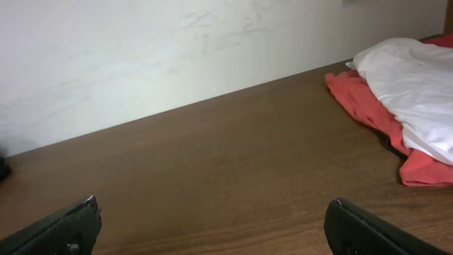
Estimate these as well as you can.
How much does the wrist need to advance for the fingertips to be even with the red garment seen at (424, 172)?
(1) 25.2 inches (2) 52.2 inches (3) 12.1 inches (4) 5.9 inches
(4) 5.9 inches
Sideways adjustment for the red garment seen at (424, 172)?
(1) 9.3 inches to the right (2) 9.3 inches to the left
(1) 9.3 inches to the right
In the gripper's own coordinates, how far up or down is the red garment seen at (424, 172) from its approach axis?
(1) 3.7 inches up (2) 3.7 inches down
(2) 3.7 inches down
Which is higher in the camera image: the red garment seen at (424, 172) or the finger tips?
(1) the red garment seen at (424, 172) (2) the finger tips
(1) the red garment seen at (424, 172)
